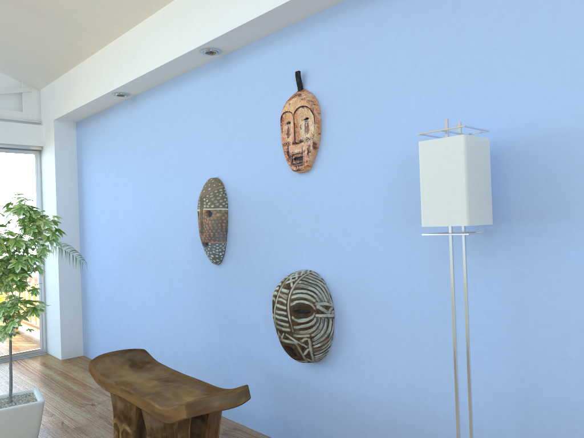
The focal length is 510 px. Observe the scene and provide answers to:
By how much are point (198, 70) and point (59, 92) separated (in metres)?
1.97

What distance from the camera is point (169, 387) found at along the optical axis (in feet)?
7.65

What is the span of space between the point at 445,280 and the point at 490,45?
35.2 inches

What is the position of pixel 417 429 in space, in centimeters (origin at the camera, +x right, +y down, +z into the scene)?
(52, 88, 210)

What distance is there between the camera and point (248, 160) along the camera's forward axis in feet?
9.47

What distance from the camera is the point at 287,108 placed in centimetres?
256

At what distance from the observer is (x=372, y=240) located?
2253mm

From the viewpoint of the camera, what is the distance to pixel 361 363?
231 cm

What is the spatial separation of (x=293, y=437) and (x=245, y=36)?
7.07 feet

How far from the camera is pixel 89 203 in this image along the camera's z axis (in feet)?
15.1

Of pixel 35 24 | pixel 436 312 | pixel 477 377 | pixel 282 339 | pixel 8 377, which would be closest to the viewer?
pixel 477 377

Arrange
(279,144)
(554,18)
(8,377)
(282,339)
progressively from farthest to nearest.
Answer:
(8,377) > (279,144) > (282,339) > (554,18)

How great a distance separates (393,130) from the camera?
216cm

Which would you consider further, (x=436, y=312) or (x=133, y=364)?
(x=133, y=364)

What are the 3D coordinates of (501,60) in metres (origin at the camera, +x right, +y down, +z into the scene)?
(0.75, -0.57, 1.82)

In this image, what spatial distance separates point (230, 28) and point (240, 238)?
1.16 m

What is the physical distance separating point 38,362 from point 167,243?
6.76ft

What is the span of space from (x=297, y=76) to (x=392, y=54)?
1.81 ft

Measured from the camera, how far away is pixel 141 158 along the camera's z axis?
383cm

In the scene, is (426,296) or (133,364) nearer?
(426,296)

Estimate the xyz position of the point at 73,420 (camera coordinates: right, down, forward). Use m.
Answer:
(-1.36, 1.25, 3.14)

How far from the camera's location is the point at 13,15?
3676 millimetres

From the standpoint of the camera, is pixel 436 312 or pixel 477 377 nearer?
pixel 477 377
